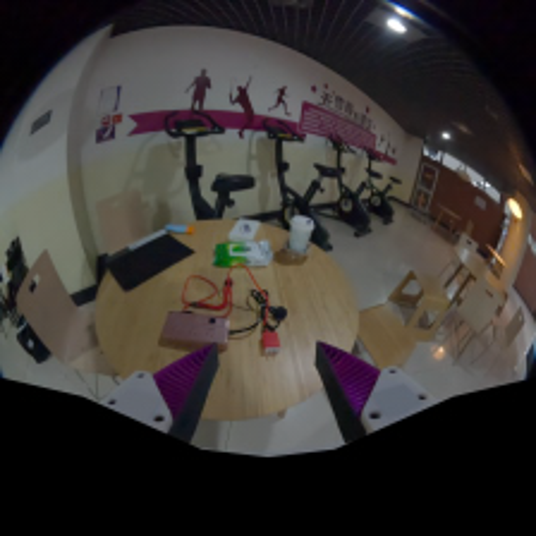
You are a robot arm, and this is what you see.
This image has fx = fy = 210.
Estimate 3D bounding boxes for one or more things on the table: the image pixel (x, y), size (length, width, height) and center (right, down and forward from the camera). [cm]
- red charger: [271, 343]; [5.2, 3.6, 2.6]; [0.9, 18.2, 48.6] cm

